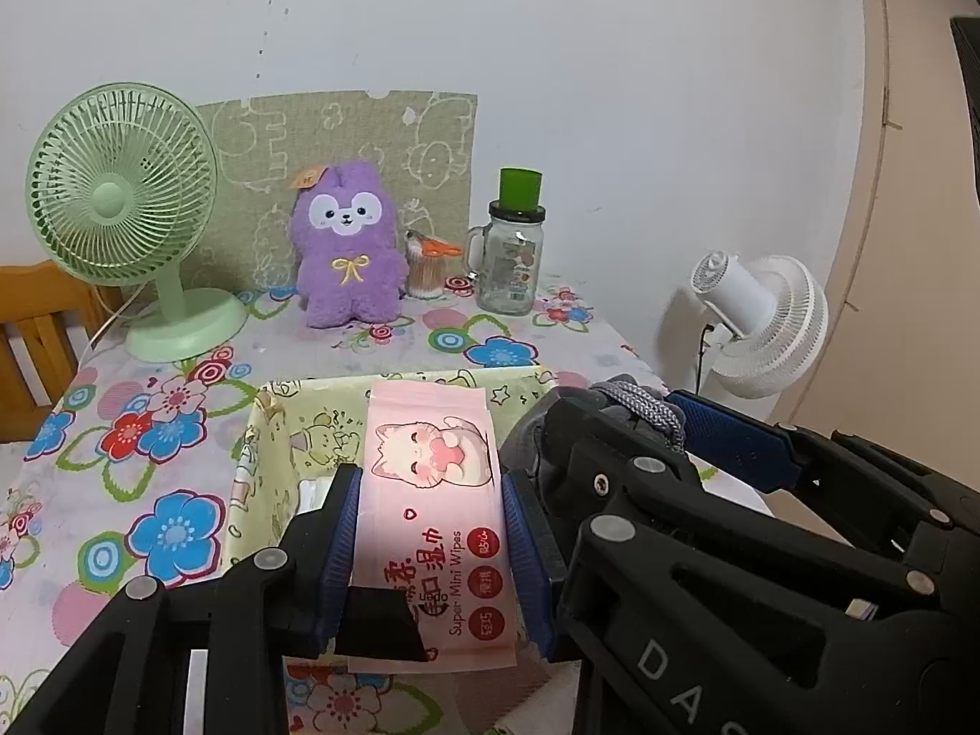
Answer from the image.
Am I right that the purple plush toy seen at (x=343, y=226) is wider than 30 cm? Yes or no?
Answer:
No.
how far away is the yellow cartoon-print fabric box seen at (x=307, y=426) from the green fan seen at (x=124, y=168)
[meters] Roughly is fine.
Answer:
0.30 m.
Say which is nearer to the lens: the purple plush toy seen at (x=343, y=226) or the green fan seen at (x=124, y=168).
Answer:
The green fan.
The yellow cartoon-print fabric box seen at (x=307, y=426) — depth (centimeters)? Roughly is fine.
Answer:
28 cm.
